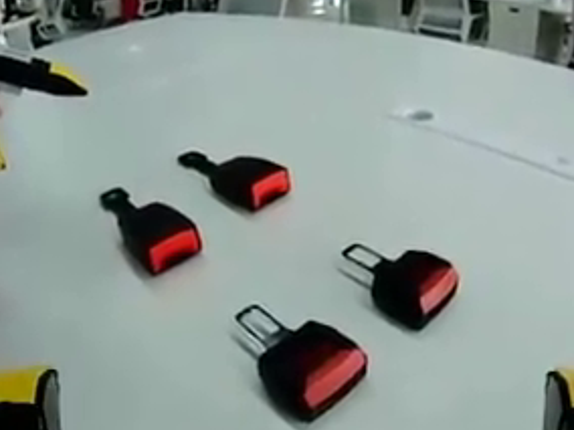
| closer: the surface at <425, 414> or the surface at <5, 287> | surface at <425, 414> |
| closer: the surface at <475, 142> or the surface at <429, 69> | surface at <475, 142> |
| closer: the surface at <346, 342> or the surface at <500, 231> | surface at <346, 342> |
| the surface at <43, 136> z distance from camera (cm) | 62 |
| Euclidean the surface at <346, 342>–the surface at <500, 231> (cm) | 21 |
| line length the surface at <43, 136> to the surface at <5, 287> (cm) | 39 |
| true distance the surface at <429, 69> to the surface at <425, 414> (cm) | 79 |
